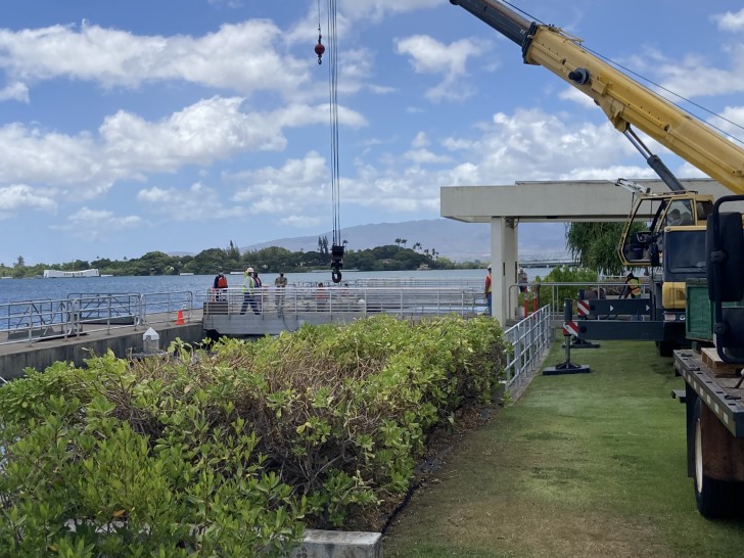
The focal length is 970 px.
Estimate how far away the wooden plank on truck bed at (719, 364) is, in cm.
700.8
